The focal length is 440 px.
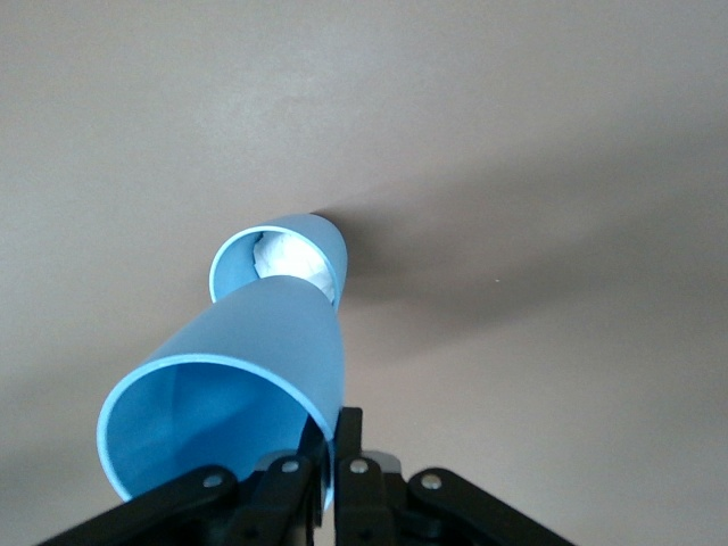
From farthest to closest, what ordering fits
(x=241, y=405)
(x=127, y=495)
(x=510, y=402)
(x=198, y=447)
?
(x=510, y=402) → (x=241, y=405) → (x=198, y=447) → (x=127, y=495)

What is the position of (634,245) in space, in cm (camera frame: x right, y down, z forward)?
(20.4, -2.3, 33.4)

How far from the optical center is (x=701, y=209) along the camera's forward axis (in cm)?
32.1

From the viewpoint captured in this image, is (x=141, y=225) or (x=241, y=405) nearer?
(x=241, y=405)

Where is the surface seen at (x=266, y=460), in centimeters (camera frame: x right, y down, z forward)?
(-3.0, 5.6, 13.2)

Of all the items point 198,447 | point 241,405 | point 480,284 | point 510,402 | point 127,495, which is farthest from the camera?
point 510,402

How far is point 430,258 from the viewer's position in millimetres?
354

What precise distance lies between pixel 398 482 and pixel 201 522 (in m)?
0.050

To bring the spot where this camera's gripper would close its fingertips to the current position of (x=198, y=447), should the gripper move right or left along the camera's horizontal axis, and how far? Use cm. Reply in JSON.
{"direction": "left", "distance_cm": 5.8}

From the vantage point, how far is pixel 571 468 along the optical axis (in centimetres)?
40.1

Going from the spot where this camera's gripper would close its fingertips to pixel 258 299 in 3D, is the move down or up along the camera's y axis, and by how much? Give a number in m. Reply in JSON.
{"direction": "up", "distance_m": 0.050}

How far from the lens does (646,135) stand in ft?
1.016

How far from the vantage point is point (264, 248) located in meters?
0.310

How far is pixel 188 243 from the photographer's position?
372 mm

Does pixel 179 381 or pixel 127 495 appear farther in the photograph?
pixel 179 381

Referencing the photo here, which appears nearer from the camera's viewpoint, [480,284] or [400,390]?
[480,284]

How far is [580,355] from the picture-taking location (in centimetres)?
36.6

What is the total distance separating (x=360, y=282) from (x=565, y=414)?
0.708 ft

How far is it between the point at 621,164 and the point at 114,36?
0.387 meters

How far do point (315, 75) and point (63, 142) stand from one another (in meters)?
0.217

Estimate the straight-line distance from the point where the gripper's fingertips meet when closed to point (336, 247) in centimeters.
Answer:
15.9

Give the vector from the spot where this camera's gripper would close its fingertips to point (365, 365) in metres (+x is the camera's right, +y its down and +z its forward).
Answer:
(0.010, 0.021, 0.227)

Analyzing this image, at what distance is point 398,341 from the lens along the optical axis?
0.380 metres

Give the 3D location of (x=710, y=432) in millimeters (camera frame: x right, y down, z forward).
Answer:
(296, 136, 376)

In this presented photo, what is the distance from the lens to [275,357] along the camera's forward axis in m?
0.137

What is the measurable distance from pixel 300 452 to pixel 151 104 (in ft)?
1.039

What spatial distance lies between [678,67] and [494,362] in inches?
9.90
